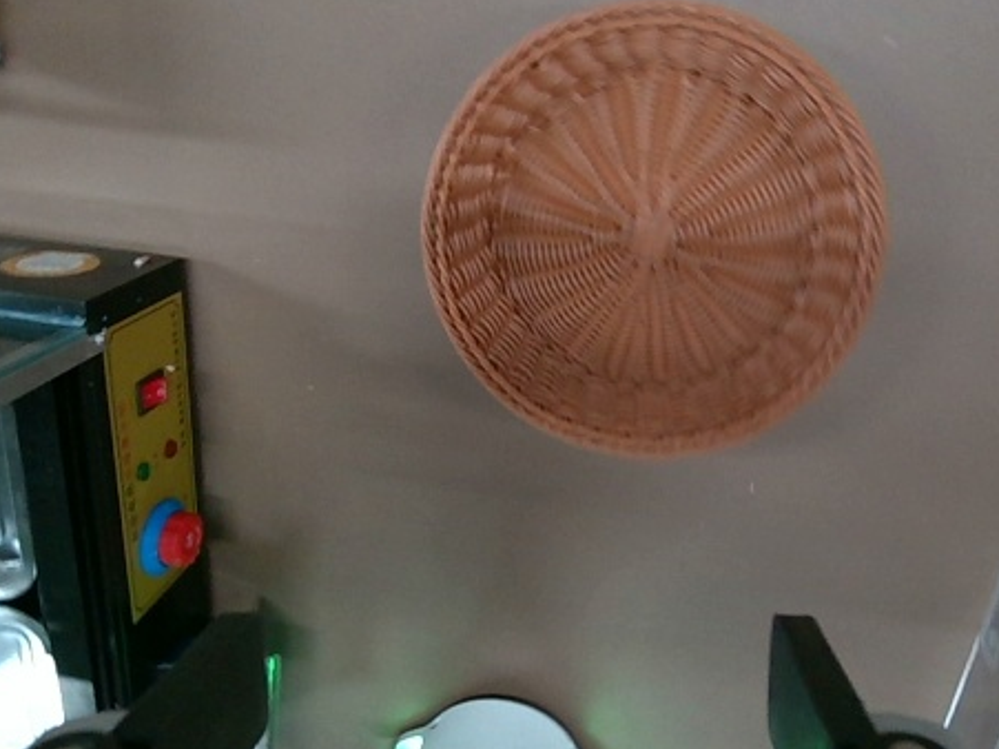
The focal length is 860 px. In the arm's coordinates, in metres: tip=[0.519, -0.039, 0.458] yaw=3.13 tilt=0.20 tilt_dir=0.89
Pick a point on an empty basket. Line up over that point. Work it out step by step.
Empty basket: pixel (654, 227)
Where the gripper would land: (647, 222)
Gap right in the picture ≈ 0.005 m
Gap up in the picture ≈ -0.003 m
Picture right, in the arm's axes = (cos(yaw), sin(yaw)) = (cos(3.13), sin(3.13)) = (-1.000, 0.012)
Picture up, in the arm's axes = (-sin(yaw), cos(yaw)) = (-0.012, -1.000)
Move = gap right × picture right + gap up × picture up = 0.005 × (-1.000, 0.012) + (-0.003) × (-0.012, -1.000) = (-0.005, 0.003) m
New position = tip + move = (0.519, -0.039) + (-0.005, 0.003) = (0.514, -0.036) m
Distance to move = √((-0.005)² + 0.003²) = 0.006 m
Lined up before moving (within 0.02 m)? 0.006 < 0.02, so yes
